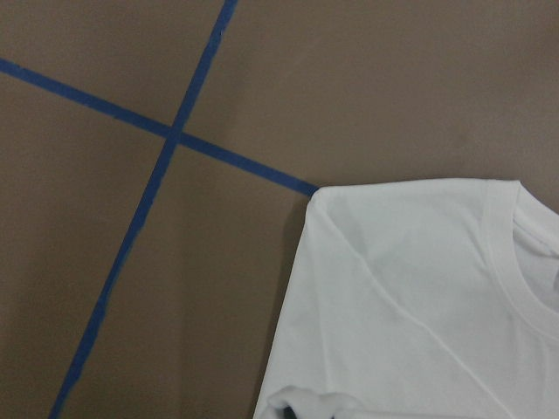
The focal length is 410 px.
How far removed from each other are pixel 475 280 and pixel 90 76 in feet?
1.15

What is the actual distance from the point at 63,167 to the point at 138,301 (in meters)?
0.12

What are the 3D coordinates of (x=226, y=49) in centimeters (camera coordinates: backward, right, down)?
(-33.4, -4.4, -13.4)

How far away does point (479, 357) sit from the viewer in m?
0.32

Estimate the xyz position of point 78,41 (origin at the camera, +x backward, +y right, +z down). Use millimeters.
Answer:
(-325, -162, -137)

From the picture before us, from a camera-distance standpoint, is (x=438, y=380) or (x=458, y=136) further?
(x=458, y=136)

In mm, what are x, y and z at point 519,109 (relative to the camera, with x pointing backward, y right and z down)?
(-350, 206, -88)

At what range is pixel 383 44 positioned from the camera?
0.34 meters

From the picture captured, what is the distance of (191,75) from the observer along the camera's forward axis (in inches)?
12.97

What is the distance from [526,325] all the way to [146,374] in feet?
1.00

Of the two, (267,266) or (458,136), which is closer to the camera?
(267,266)

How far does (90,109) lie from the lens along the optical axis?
0.32 meters

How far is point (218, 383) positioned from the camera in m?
0.31

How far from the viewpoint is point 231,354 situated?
12.30 inches

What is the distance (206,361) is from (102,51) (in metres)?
0.26

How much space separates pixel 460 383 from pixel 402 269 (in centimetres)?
10.1

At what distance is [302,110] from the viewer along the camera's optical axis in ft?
1.10

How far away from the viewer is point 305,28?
0.34m

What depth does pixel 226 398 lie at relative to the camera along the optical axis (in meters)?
0.31

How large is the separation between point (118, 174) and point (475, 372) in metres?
0.32

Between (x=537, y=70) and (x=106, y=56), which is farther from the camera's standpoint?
(x=537, y=70)
